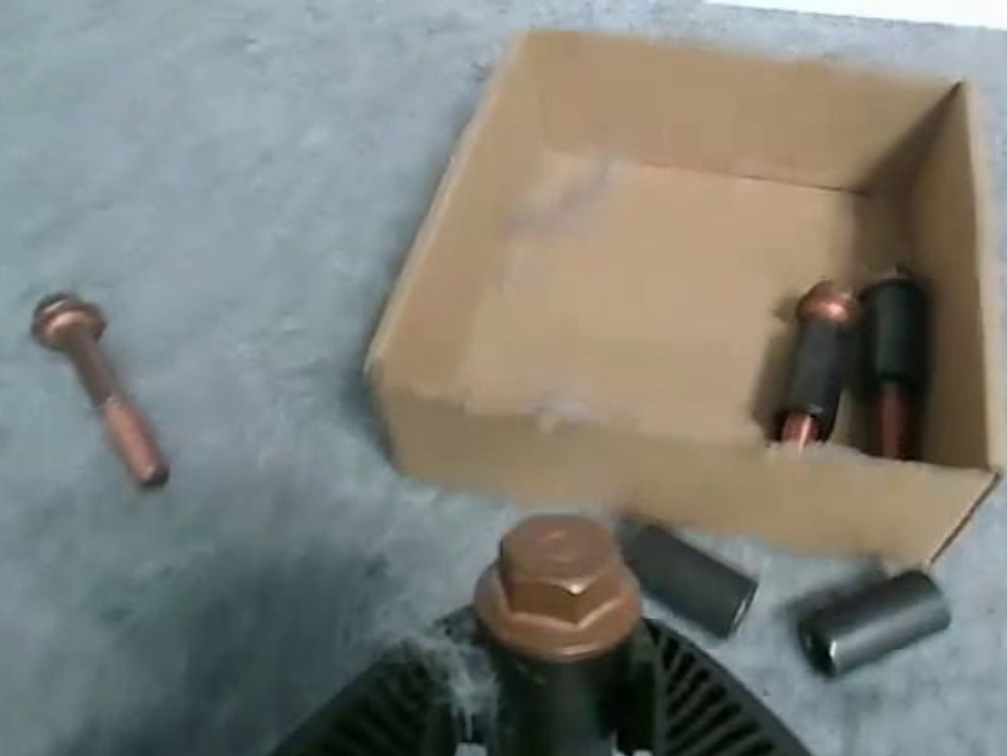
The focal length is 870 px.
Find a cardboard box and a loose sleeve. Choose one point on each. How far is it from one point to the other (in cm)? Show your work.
Cardboard box: at (596, 466), depth ≈ 22.6 cm
Loose sleeve: at (685, 575), depth ≈ 22.4 cm
Gap across the image ≈ 3.6 cm
Depth gap = 22.6 - 22.4 = 0.2 cm
Distance = √(gap across the image² + depth gap²) = √(3.6² + 0.2²) = 3.6 cm
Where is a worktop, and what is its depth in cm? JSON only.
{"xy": [209, 637], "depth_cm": 22.8}
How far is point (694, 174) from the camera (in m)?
0.33
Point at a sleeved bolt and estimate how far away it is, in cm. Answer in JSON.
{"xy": [551, 747], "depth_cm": 11.5}
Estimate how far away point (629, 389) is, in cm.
27.2
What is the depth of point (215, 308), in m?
0.29
